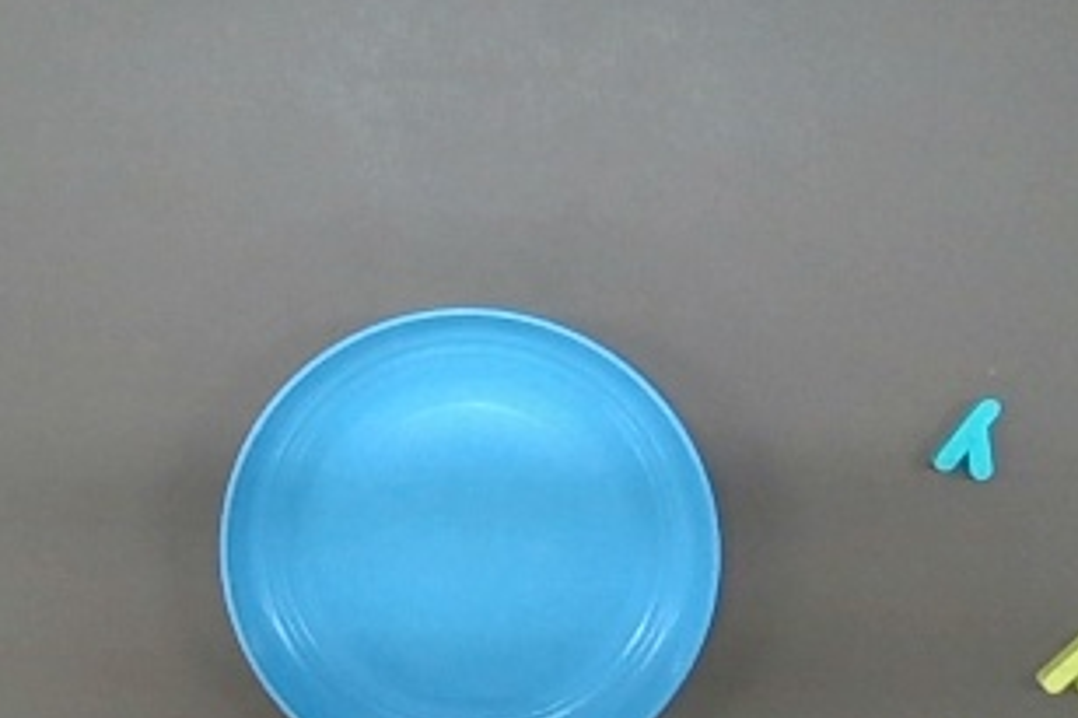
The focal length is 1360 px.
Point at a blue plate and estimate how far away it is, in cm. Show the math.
Position in the image: (470, 502)
Edges: (250, 661), (689, 442)
Span in pixels = sqrt((689 - 250)**2 + (661 - 442)**2) = 491 px
True span ~ 19.7 cm
Depth = focal length * true span / span in pixels = 1360 * 19.7 / 491 = 54.6 cm
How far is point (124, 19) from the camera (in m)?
0.535
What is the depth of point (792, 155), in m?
0.532
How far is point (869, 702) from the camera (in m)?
0.565
